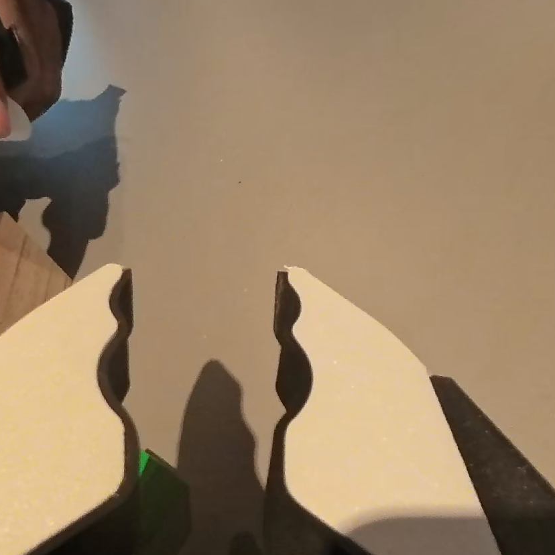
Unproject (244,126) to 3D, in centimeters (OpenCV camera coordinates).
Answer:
(-2.0, -7.8, 28.8)

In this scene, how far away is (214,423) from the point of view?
0.184 meters

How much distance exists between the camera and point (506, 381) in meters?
0.165

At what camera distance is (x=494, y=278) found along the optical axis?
0.613 feet

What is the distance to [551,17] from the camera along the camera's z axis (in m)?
0.258

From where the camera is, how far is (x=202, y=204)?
0.259 meters

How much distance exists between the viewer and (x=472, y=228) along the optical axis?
20.2 cm

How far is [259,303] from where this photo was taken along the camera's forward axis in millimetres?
211

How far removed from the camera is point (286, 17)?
0.342 meters

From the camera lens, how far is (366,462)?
7.6 centimetres
